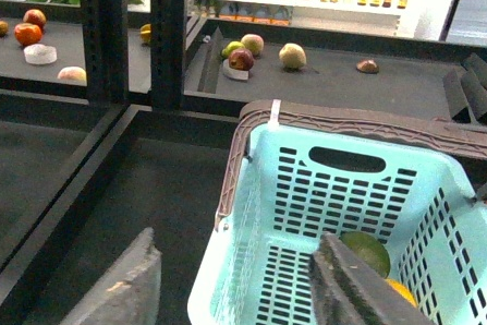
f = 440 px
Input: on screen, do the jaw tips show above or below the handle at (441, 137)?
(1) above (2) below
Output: (2)
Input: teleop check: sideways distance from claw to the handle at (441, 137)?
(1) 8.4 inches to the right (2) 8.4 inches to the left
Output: (1)
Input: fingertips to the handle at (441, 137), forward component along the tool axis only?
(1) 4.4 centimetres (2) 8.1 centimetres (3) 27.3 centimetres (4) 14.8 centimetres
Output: (3)
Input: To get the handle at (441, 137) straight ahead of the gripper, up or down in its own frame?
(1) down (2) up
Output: (1)
